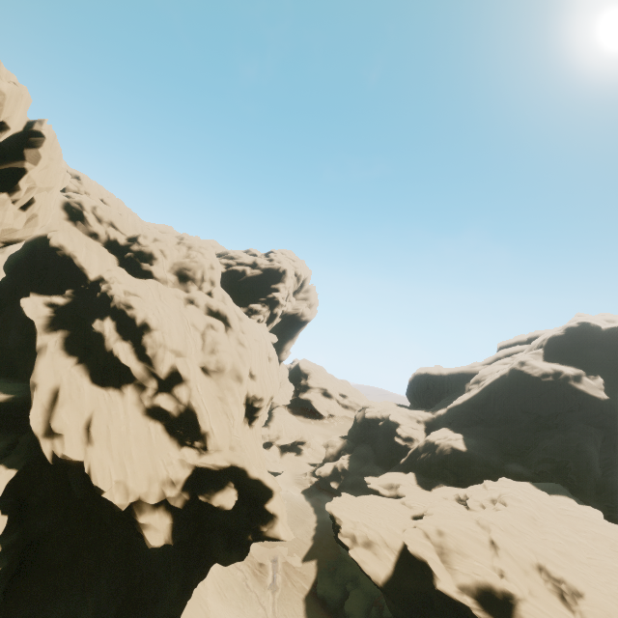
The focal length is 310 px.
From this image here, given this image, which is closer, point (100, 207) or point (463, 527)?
point (463, 527)

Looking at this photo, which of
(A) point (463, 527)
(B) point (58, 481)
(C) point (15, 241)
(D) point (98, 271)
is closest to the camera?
(C) point (15, 241)

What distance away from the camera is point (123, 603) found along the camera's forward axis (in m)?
21.2

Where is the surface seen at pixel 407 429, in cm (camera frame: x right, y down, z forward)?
(2017, 2450, 6297)

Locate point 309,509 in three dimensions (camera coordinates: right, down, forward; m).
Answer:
(0.09, 37.00, 57.06)

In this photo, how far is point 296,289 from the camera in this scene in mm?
68938

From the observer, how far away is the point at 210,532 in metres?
24.1

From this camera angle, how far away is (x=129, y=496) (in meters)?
21.2

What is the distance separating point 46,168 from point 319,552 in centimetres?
5777

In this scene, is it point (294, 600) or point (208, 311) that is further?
point (294, 600)

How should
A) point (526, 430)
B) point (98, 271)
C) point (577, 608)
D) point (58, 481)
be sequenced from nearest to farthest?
point (58, 481), point (577, 608), point (98, 271), point (526, 430)

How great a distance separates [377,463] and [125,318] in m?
56.3

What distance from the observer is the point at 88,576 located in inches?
802

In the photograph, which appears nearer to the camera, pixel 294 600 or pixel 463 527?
pixel 463 527

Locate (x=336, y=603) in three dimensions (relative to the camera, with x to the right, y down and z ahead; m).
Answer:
(3.59, 38.33, 40.28)

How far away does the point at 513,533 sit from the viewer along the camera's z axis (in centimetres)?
2981

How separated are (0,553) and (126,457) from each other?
285 inches

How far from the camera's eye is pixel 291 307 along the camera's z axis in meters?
66.8

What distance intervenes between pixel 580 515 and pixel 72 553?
164ft

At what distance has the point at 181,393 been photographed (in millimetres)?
28312

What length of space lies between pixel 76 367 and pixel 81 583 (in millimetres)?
14873

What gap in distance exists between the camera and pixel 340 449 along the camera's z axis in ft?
233

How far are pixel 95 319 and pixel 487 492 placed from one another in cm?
4906
